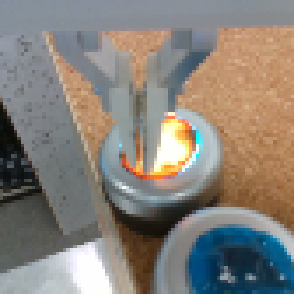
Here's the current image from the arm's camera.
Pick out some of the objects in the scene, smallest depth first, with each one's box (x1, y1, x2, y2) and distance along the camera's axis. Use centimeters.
blue gel: [189, 228, 294, 294], 14.6 cm
white bowl: [154, 206, 294, 294], 15.3 cm
silver metal container: [98, 108, 224, 224], 17.7 cm

